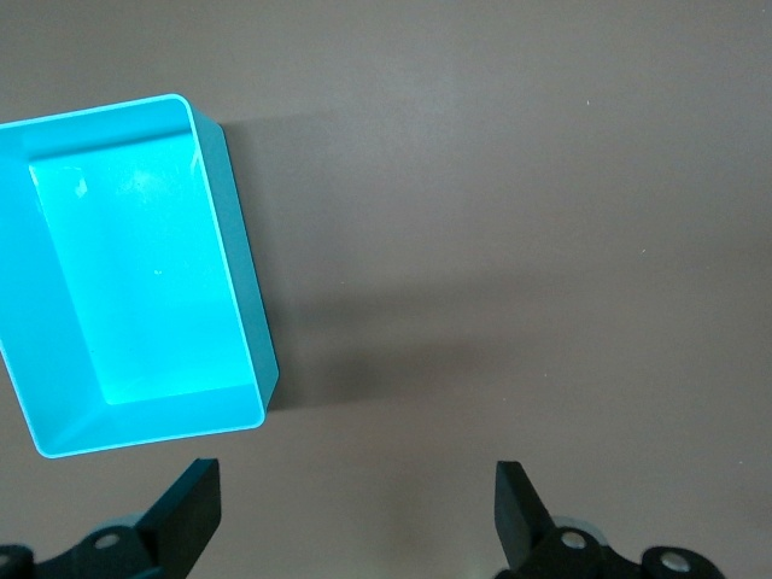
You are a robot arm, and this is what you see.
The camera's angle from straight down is 12°.
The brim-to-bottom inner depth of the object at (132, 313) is 0.105 m.
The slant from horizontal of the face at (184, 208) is 0°.
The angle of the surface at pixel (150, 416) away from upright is 0°.
